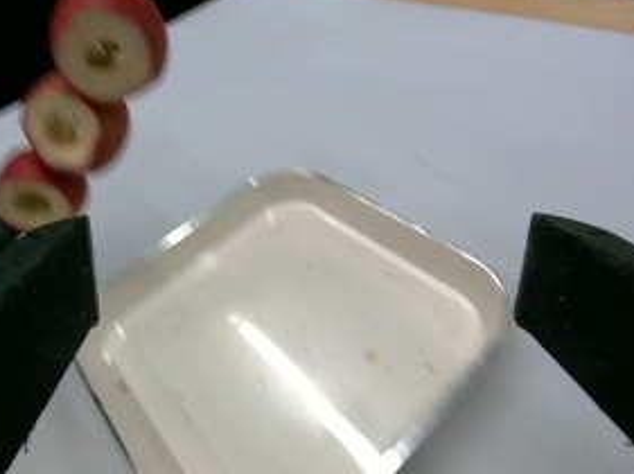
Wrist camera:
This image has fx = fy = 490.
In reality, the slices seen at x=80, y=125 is 3 centimetres wide.
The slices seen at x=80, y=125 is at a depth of 15 centimetres.
